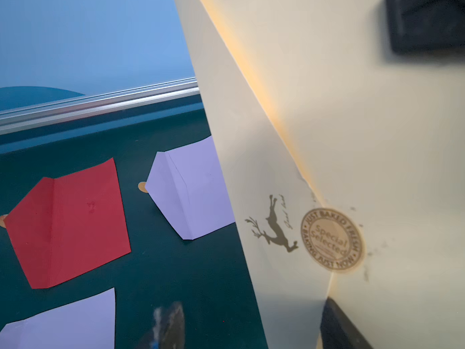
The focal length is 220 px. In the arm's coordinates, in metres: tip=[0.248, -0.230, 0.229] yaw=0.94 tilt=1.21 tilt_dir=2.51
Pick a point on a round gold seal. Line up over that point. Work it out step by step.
Round gold seal: pixel (345, 253)
Going straight down, the gripper lands: below the picture
Gap right in the picture ≈ 0.033 m
Gap up in the picture ≈ 0.009 m
Picture right, in the arm's axes = (cos(yaw), sin(yaw)) = (cos(0.94), sin(0.94)) = (0.590, 0.808)
Picture up, in the arm's axes = (-sin(yaw), cos(yaw)) = (-0.808, 0.590)
Move = gap right × picture right + gap up × picture up = 0.033 × (0.590, 0.808) + 0.009 × (-0.808, 0.590) = (0.012, 0.032) m
New position = tip + move = (0.248, -0.230) + (0.012, 0.032) = (0.260, -0.198) m
Distance to move = √(0.012² + 0.032²) = 0.034 m
Lined up already (within 0.02 m)? 0.034 ≥ 0.02, so no
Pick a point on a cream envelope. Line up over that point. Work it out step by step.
Cream envelope: pixel (434, 146)
Going straight down, the gripper lands: below the picture
Gap right in the picture ≈ 0.050 m
Gap up in the picture ≈ 0.020 m
Picture right, in the arm's axes = (cos(yaw), sin(yaw)) = (cos(0.94), sin(0.94)) = (0.590, 0.808)
Picture up, in the arm's axes = (-sin(yaw), cos(yaw)) = (-0.808, 0.590)
Move = gap right × picture right + gap up × picture up = 0.050 × (0.590, 0.808) + 0.020 × (-0.808, 0.590) = (0.013, 0.052) m
New position = tip + move = (0.248, -0.230) + (0.013, 0.052) = (0.261, -0.178) m
Distance to move = √(0.013² + 0.052²) = 0.054 m
Lined up already (within 0.02 m)? 0.054 ≥ 0.02, so no
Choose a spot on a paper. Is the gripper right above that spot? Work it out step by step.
Paper: pixel (65, 225)
Going straight down, the gripper lands: below the picture
Gap right in the picture ≈ -0.299 m
Gap up in the picture ≈ 0.165 m
Picture right, in the arm's axes = (cos(yaw), sin(yaw)) = (cos(0.94), sin(0.94)) = (0.590, 0.808)
Picture up, in the arm's axes = (-sin(yaw), cos(yaw)) = (-0.808, 0.590)
Move = gap right × picture right + gap up × picture up = -0.299 × (0.590, 0.808) + 0.165 × (-0.808, 0.590) = (-0.310, -0.144) m
New position = tip + move = (0.248, -0.230) + (-0.310, -0.144) = (-0.062, -0.374) m
Distance to move = √((-0.310)² + (-0.144)²) = 0.342 m
Lined up (within 0.02 m)? 0.342 ≥ 0.02, so no
